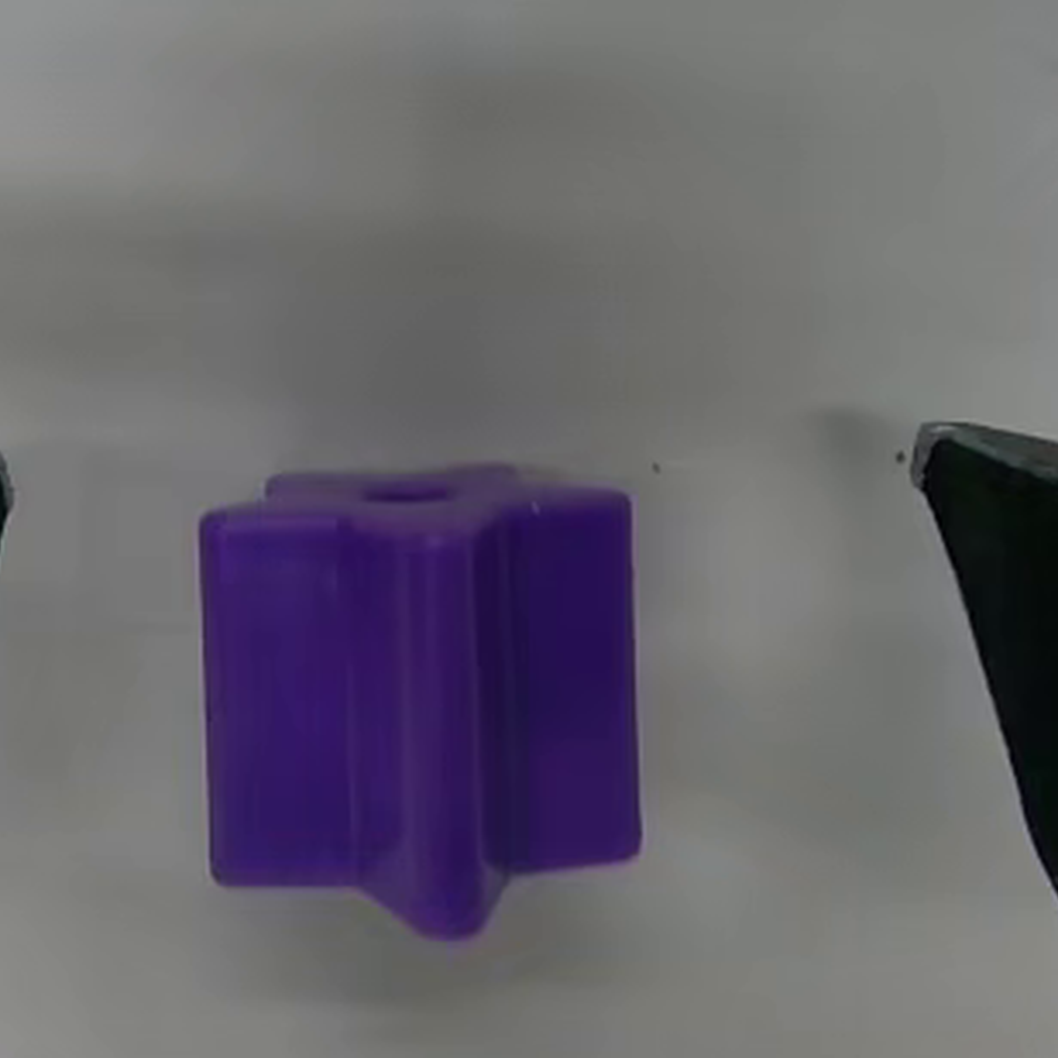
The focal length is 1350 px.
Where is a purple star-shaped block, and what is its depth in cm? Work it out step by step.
Pixel: (424, 668)
Opposite edges: (204, 709), (633, 697)
Span in the image = √((633 − 204)² + (709 − 697)²) = 429 px
Real span ≈ 3.1 cm
Depth = focal length × real span / span in the image = 1350 × 3.1 / 429 = 9.8 cm
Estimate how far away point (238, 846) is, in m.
0.097
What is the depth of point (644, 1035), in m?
0.110
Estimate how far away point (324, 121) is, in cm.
11.4
